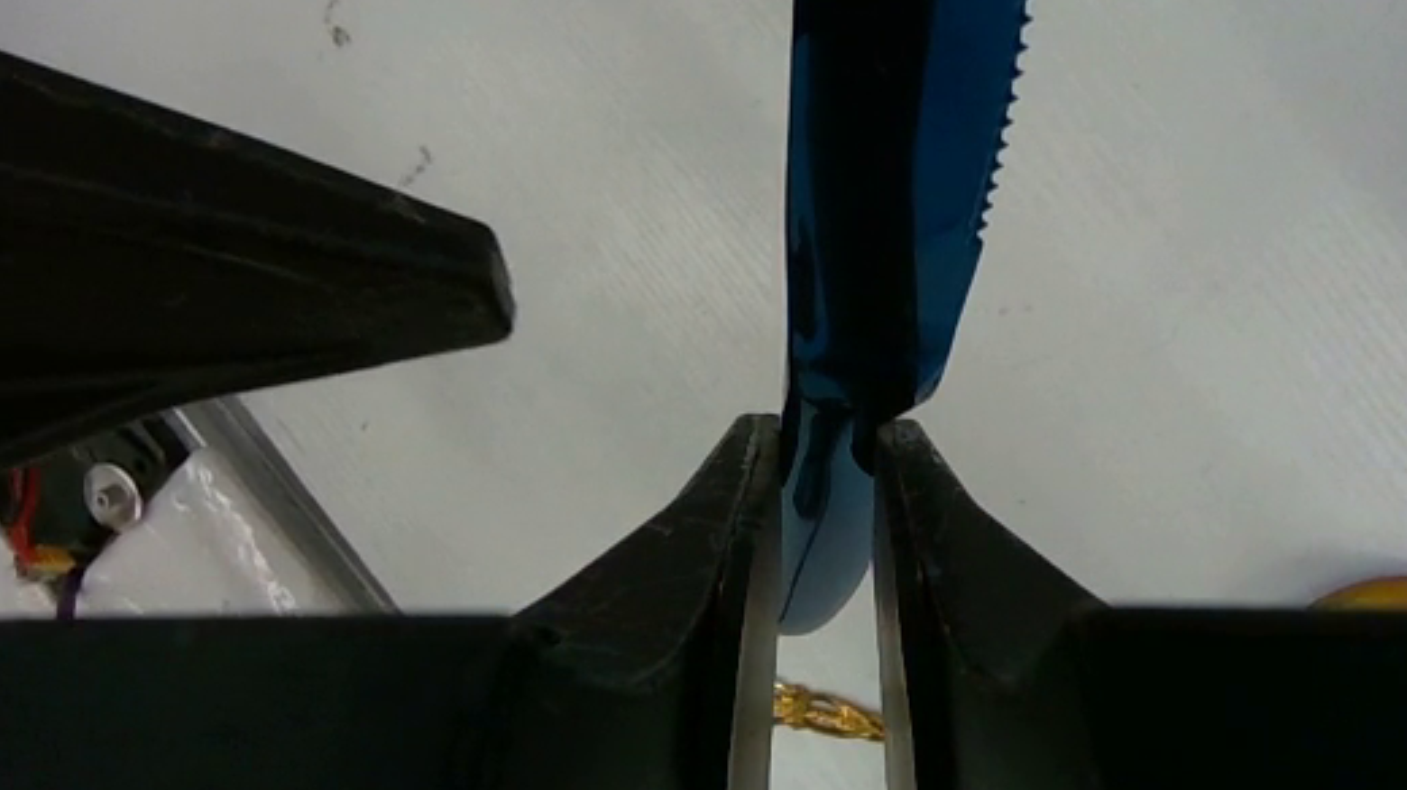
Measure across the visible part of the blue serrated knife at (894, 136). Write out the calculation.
Actual size: about 1.9 cm
Opposite edges: (791, 131), (999, 143)
Size in pixels = sqrt((999 - 791)^2 + (143 - 131)^2) = 208 px
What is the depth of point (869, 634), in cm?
35.9
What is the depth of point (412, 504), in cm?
40.3
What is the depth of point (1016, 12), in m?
0.088
